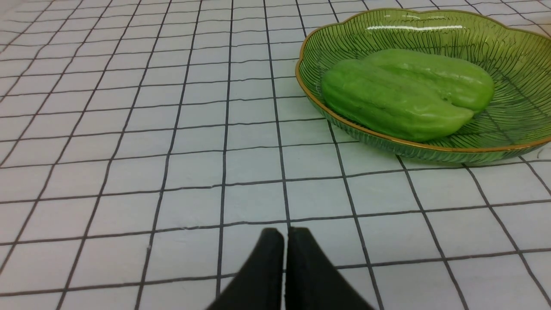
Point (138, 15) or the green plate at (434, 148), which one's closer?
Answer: the green plate at (434, 148)
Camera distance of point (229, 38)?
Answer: approximately 19.6 inches
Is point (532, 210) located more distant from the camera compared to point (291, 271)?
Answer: yes
